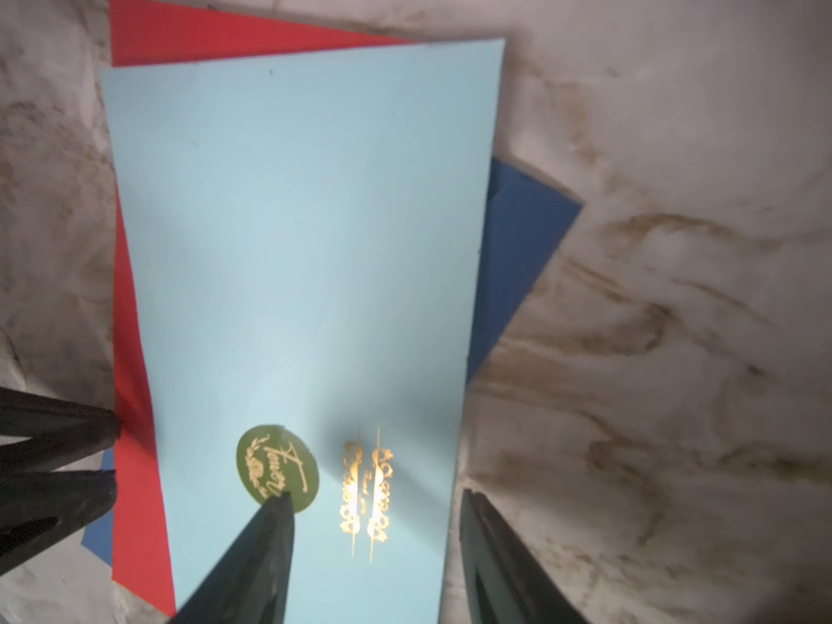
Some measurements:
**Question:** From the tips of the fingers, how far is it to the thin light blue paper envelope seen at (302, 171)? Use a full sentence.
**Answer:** The distance from the fingertips to the thin light blue paper envelope seen at (302, 171) is 3.4 in.

